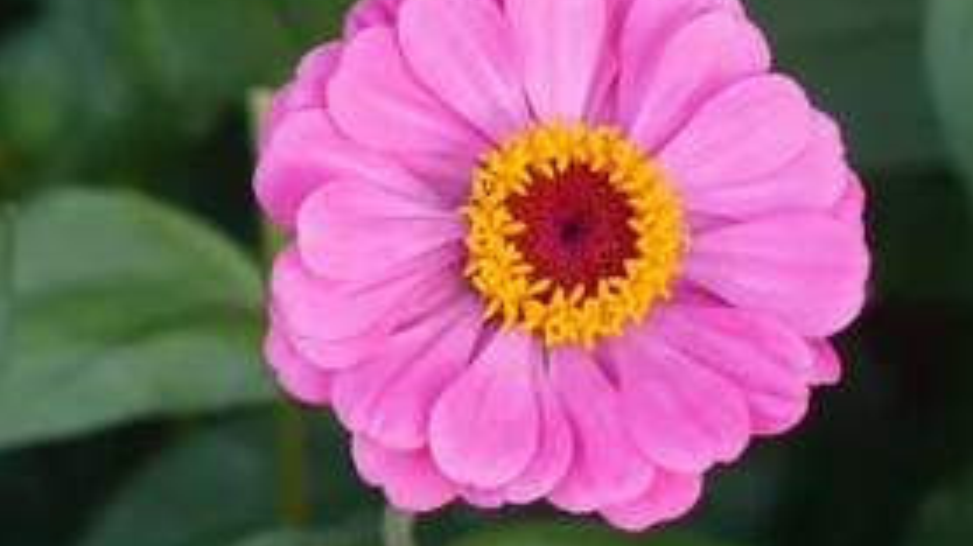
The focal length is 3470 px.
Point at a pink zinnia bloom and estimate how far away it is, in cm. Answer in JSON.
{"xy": [558, 232], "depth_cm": 33.5}
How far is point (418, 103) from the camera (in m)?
0.336
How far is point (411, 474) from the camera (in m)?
0.333
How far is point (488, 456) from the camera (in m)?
0.327
